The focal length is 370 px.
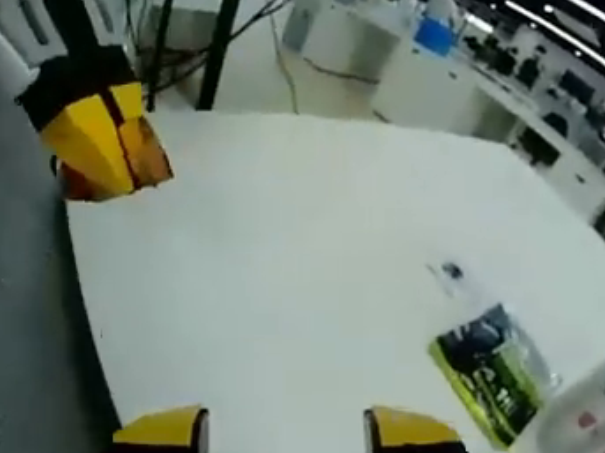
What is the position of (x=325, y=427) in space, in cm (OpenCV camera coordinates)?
(1.5, 12.5, 21.0)

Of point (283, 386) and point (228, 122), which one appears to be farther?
point (228, 122)

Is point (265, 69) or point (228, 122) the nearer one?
point (228, 122)

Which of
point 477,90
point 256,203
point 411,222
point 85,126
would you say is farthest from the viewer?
point 477,90

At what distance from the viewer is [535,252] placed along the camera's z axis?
20.73 inches

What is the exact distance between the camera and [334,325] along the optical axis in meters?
0.28

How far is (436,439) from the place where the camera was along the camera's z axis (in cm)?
8.0

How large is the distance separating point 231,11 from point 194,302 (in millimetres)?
605

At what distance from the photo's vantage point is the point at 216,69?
2.331 ft

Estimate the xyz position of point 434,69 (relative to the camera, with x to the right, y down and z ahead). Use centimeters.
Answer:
(106.8, -127.2, 269.9)

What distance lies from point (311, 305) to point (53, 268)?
195mm

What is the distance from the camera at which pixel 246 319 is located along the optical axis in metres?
0.25

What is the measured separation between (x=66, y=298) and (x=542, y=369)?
43.8 centimetres

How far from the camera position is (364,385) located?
0.24m

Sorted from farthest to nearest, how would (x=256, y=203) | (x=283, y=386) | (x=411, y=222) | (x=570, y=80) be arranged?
(x=570, y=80) → (x=411, y=222) → (x=256, y=203) → (x=283, y=386)

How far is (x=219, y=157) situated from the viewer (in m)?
0.39

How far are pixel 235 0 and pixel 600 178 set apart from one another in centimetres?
283.4

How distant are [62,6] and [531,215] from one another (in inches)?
30.91

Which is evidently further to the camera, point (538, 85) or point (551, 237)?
point (538, 85)

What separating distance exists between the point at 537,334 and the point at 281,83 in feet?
9.82

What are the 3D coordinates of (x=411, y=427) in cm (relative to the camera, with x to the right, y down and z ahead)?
(3.0, 5.3, 8.6)

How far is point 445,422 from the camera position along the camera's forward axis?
0.784ft

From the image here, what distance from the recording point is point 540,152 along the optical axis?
308.4 cm
